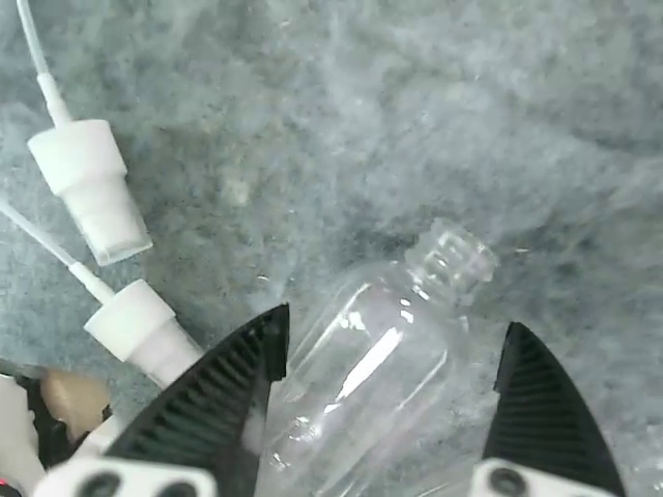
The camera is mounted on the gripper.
What depth does the camera see point x=350, y=52 at? [inches] Tell me briefly.
It's 5.4 inches away.

Please compute the straight-line distance between point x=227, y=473 and point x=283, y=115. [inches] Tell me briefly.
About 4.0 inches, straight-line.

Tell me the distance from the viewpoint to point x=120, y=147. [inches] Tell me briefly.
Looks like 6.2 inches.

How much distance separates the camera from point x=227, y=473? [inches] Tell me briefly.
Approximately 3.3 inches.

What margin of depth does point x=25, y=126 have over point x=567, y=22? [inches] Tell me briefly.
Roughly 1.8 inches farther from the camera.

i need the depth for point x=283, y=115
[inches] Tell me briefly.
Around 5.7 inches.

Estimate the camera's range to point x=526, y=54. [inches] Tell me briefly.
About 4.9 inches.

